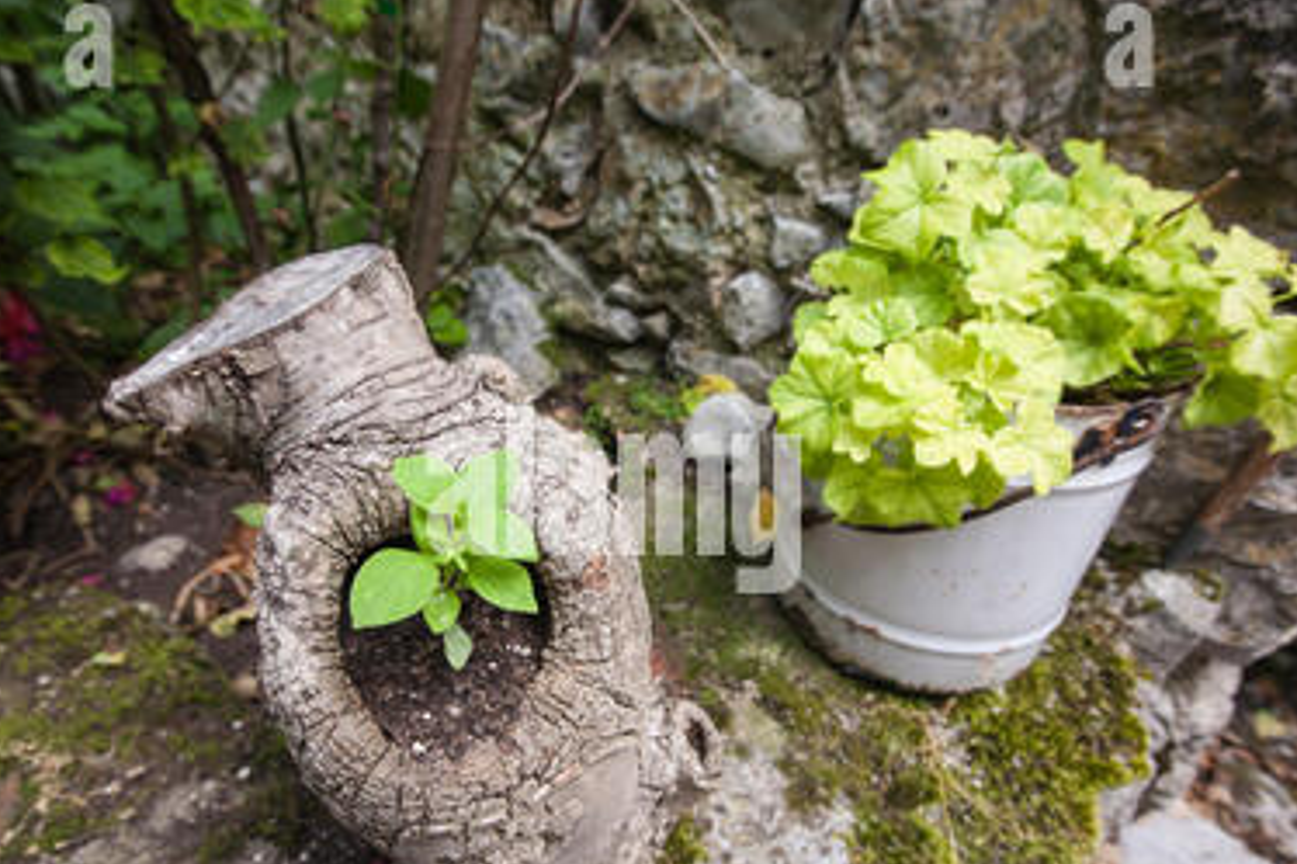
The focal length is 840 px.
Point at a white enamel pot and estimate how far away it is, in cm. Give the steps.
Position in the image: (972, 570)
Endpoints: (827, 654), (1166, 414)
Size in the image = √((1166 − 827)² + (654 − 414)²) = 415 px
Real size ≈ 25.2 cm
Distance from the camera = focal length × real size ÷ size in the image = 840 × 25.2 ÷ 415 = 51.0 cm
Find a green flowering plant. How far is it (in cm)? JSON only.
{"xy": [1035, 324], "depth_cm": 42.4}
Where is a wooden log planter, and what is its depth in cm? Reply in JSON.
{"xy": [341, 504], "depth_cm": 34.8}
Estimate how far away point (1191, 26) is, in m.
0.507
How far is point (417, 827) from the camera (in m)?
0.359
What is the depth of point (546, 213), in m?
0.704
